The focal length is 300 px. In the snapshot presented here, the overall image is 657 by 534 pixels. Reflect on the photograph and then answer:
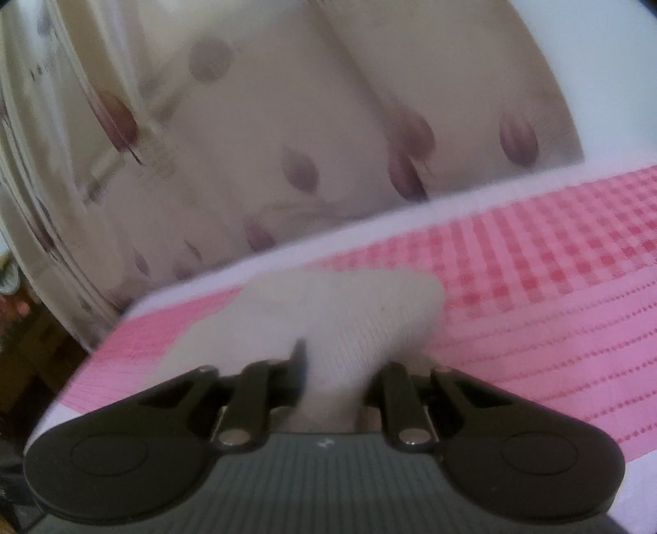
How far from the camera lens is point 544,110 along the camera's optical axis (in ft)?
0.894

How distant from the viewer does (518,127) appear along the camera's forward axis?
0.299 m

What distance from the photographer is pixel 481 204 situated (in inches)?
12.80

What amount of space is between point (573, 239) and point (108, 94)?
26.54 inches

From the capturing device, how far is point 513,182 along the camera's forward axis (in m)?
0.332

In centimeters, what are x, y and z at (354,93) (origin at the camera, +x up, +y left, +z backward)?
(23.2, -3.9, -34.3)

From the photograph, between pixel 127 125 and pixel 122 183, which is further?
pixel 122 183

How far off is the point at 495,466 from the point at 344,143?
16.26 inches

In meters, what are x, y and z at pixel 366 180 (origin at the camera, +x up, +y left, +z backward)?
(0.133, -0.061, -0.420)

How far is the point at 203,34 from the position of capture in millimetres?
319

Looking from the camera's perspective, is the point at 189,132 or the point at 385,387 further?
the point at 189,132

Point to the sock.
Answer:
(349,303)

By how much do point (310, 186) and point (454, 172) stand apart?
8.42 inches

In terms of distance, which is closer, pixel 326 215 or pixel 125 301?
pixel 326 215

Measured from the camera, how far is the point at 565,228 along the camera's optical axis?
0.221m

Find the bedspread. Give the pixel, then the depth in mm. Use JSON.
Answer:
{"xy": [534, 307], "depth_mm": 183}

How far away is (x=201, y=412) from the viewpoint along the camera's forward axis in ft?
0.217

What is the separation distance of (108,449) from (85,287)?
0.915 metres

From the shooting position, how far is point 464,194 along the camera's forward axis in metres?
0.364
